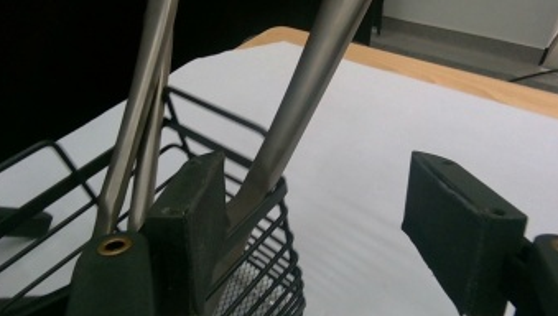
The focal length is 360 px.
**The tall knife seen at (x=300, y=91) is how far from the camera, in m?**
0.117

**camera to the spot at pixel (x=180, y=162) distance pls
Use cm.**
34.7

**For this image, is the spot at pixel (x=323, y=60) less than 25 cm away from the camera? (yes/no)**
Yes

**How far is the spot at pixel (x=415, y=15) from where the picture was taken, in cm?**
178.2

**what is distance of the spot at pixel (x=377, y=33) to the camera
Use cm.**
191.5

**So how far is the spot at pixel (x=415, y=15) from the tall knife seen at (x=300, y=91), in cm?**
192.9

